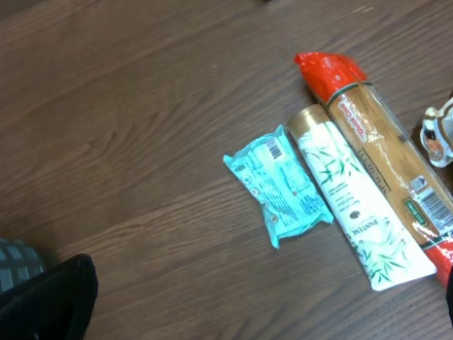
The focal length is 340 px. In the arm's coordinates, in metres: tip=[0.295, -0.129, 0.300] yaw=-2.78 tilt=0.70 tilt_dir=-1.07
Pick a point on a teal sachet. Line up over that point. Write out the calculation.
Teal sachet: pixel (279, 183)
Spot straight below the gripper: (295, 244)
Offset right in the image ≈ -0.017 m
Offset up in the image ≈ 0.067 m
Image right, in the arm's axes = (cos(yaw), sin(yaw)) = (cos(-2.78), sin(-2.78)) = (-0.935, -0.354)
Image up, in the arm's axes = (-sin(yaw), cos(yaw)) = (0.354, -0.935)
Move = offset right × image right + offset up × image up = -0.017 × (-0.935, -0.354) + 0.067 × (0.354, -0.935) = (0.040, -0.057) m
New position = tip + move = (0.295, -0.129) + (0.040, -0.057) = (0.335, -0.186) m
Distance to move = √(0.040² + (-0.057)²) = 0.070 m
Lined up before the move (within 0.02 m)? 0.070 ≥ 0.02, so no
